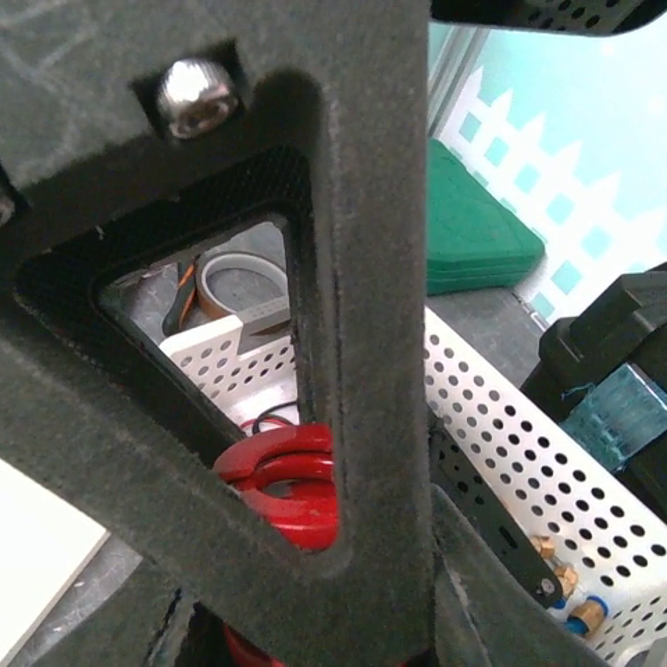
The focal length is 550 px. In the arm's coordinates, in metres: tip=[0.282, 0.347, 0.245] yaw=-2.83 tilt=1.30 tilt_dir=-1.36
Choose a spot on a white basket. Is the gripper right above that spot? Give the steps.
White basket: at (631, 562)
Going straight down, the gripper lands at: (299, 522)
Offset right in the picture ≈ 0.282 m
Offset up in the picture ≈ 0.110 m (as if seen from straight overhead; perspective puts the point's pixel below the landing spot)
Picture right, in the arm's axes = (cos(yaw), sin(yaw)) = (cos(-2.83), sin(-2.83)) = (-0.952, -0.307)
Picture up, in the arm's axes = (-sin(yaw), cos(yaw)) = (0.307, -0.952)
Move = offset right × picture right + offset up × picture up = 0.282 × (-0.952, -0.307) + 0.110 × (0.307, -0.952) = (-0.235, -0.191) m
Goal = tip + move = (0.282, 0.347) + (-0.235, -0.191) = (0.047, 0.156) m
Distance to move = √((-0.235)² + (-0.191)²) = 0.303 m
Lined up (within 0.02 m)? 0.303 ≥ 0.02, so no
